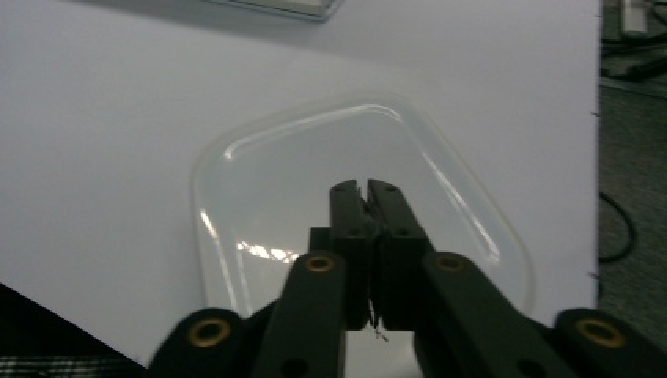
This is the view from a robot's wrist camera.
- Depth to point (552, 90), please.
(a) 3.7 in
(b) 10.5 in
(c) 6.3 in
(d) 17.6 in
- (b) 10.5 in
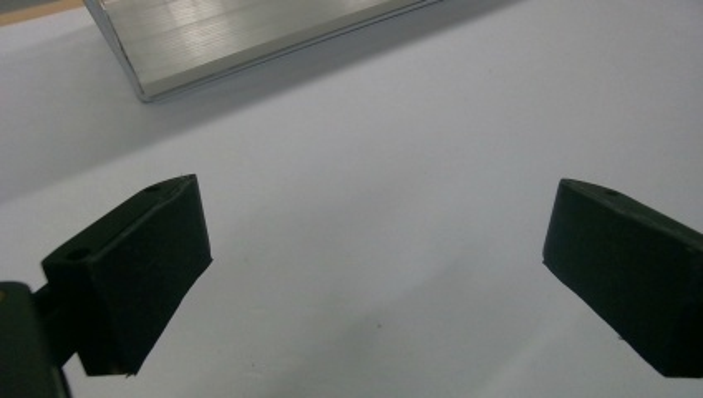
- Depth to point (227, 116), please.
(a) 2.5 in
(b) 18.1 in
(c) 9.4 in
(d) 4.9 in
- (c) 9.4 in
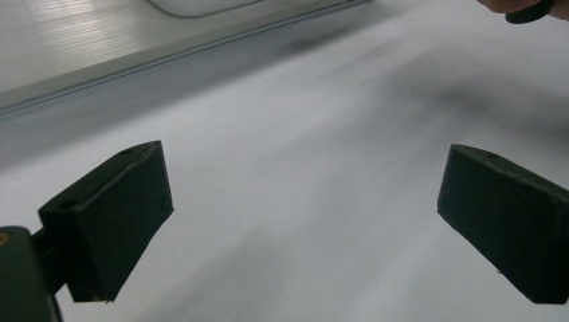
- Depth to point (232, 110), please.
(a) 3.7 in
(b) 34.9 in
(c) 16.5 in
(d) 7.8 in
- (d) 7.8 in
